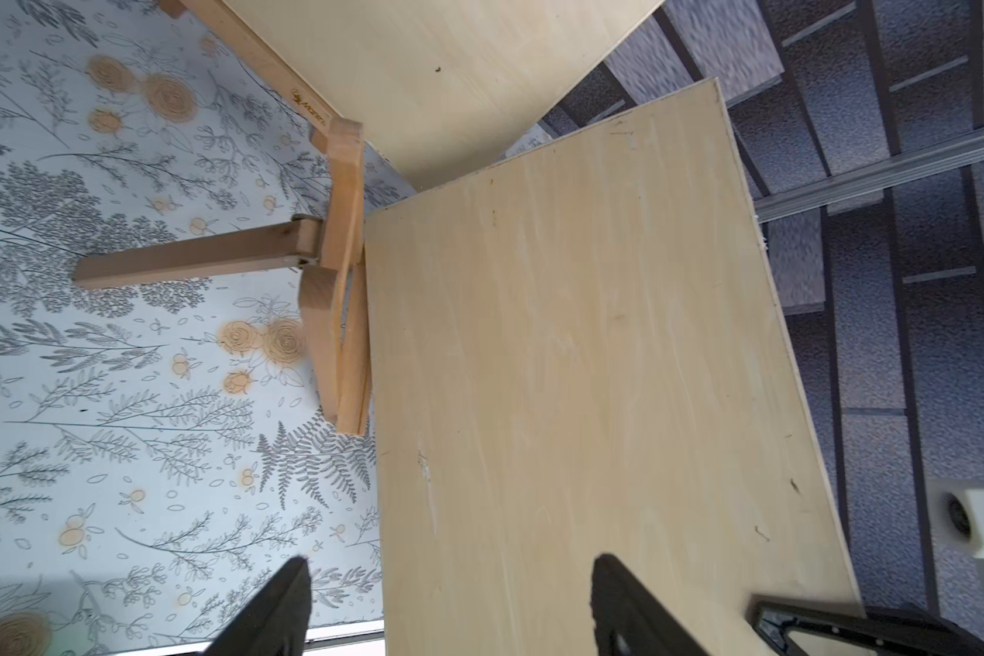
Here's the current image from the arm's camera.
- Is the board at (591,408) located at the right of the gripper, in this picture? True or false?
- true
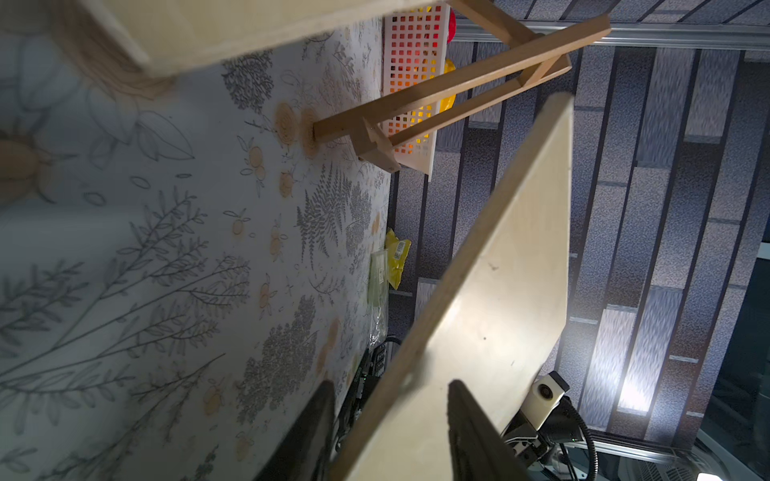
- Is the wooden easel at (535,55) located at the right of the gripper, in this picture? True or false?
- true
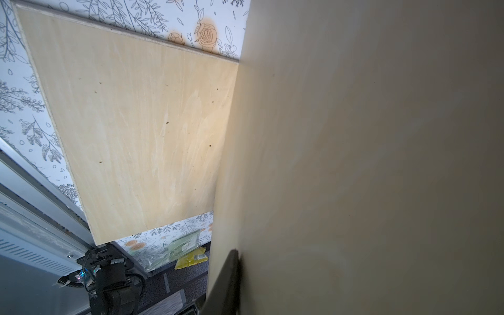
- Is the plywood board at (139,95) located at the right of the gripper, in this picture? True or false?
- false
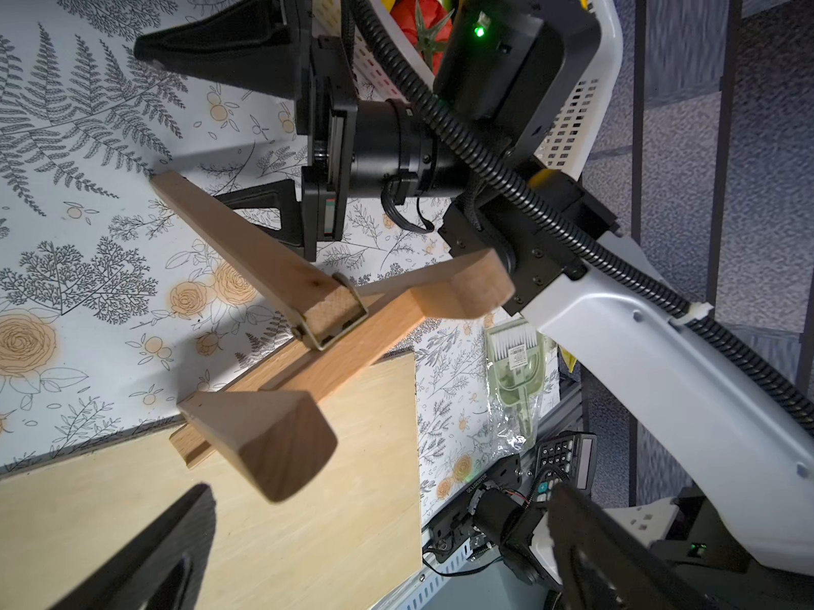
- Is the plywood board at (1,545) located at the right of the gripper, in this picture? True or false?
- false
